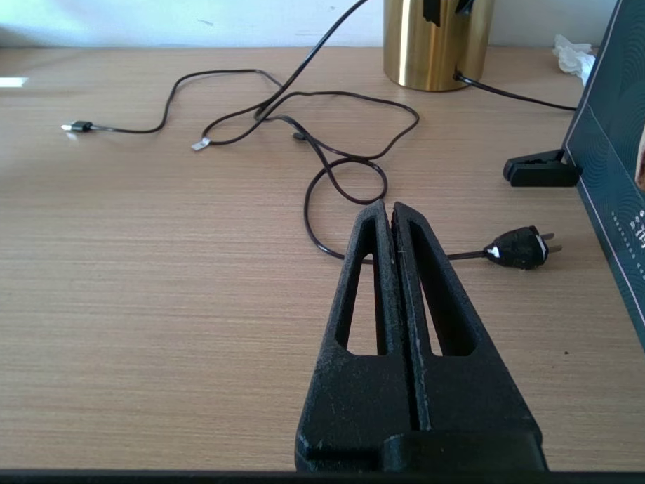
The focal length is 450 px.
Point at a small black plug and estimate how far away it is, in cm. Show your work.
Pixel: (519, 249)
Edges: (512, 230), (531, 268)
Size in pixels = sqrt((531 - 512)**2 + (268 - 230)**2) = 42 px
Actual size ~ 3.0 cm
Depth = focal length * actual size / size in pixels = 450 * 3.0 / 42 = 32.1 cm
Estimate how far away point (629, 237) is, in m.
0.32
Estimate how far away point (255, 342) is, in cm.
29.8
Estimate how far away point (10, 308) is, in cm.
32.2
